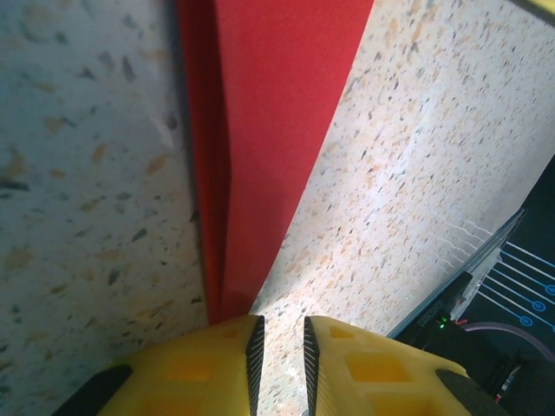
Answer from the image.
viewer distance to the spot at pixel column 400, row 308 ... 23.2 cm
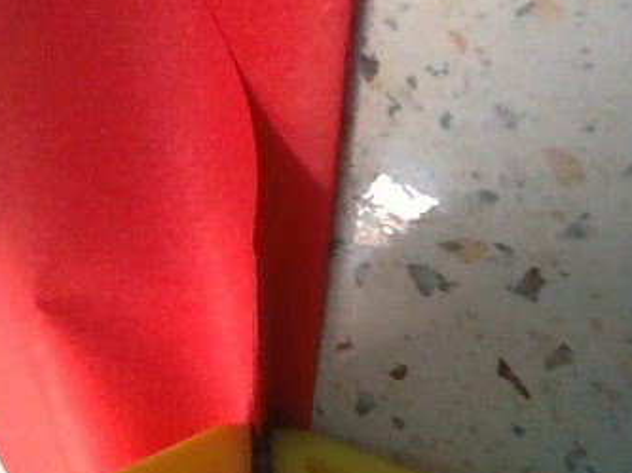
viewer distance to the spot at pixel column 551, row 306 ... 6.8 cm
